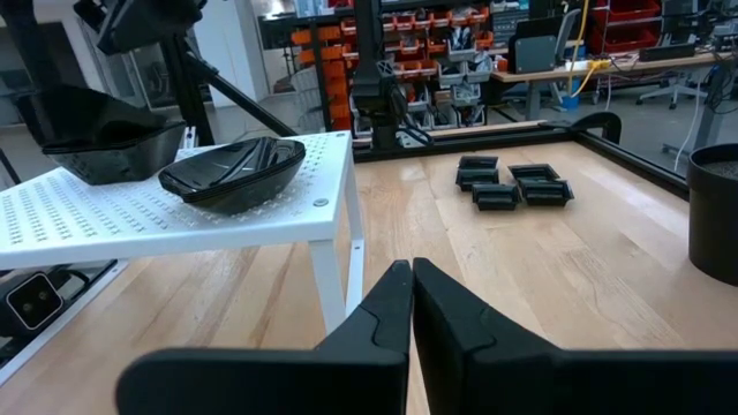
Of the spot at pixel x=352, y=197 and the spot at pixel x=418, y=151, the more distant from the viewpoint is the spot at pixel x=418, y=151.
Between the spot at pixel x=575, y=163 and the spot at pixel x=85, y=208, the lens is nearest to the spot at pixel x=85, y=208.
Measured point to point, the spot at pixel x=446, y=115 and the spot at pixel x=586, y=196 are 196 cm apart.
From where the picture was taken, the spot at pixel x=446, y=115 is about 237 cm away.
